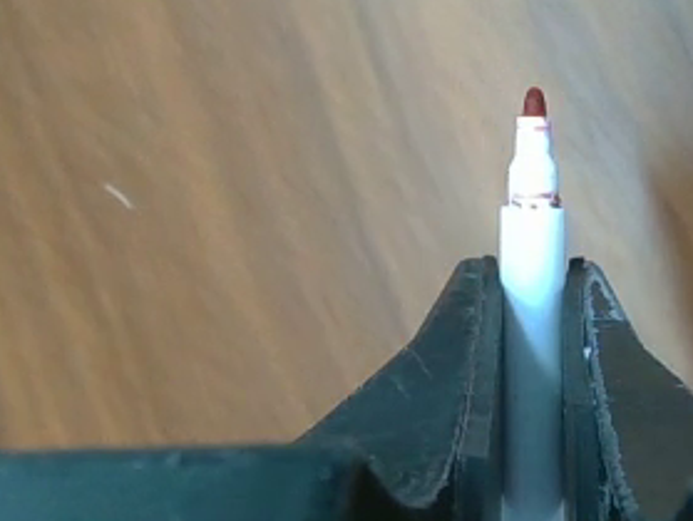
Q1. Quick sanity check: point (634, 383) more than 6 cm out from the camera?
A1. yes

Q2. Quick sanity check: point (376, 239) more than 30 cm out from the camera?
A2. no

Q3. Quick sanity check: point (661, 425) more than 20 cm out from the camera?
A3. no

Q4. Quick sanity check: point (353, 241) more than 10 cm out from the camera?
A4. yes

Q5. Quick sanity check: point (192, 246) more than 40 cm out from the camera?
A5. no

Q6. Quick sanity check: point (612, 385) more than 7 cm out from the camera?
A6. yes

